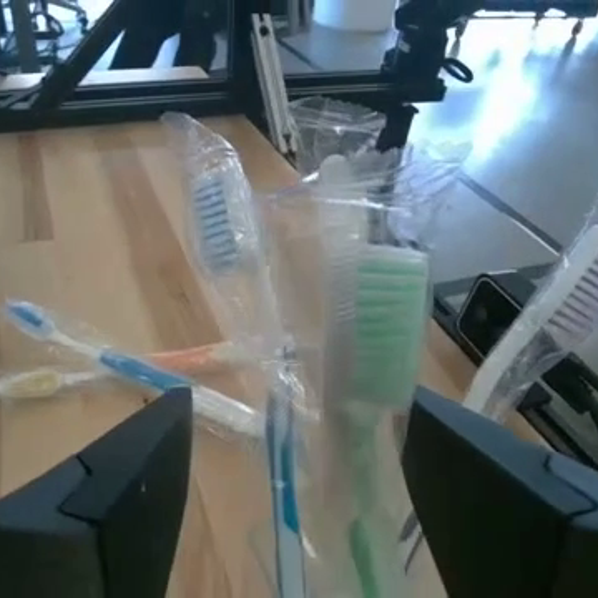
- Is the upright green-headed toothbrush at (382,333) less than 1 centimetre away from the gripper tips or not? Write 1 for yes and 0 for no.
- 0
